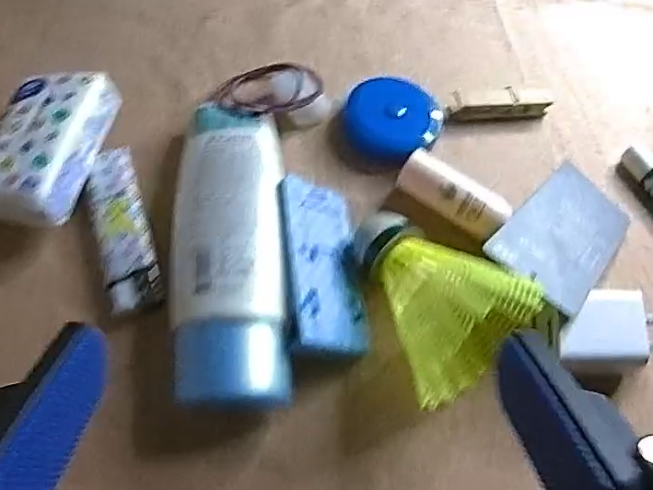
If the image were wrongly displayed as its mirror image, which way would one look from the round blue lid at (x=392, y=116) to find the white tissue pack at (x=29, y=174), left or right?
right
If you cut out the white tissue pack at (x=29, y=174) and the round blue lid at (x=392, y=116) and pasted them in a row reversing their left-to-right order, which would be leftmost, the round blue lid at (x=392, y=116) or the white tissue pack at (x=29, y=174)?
the round blue lid
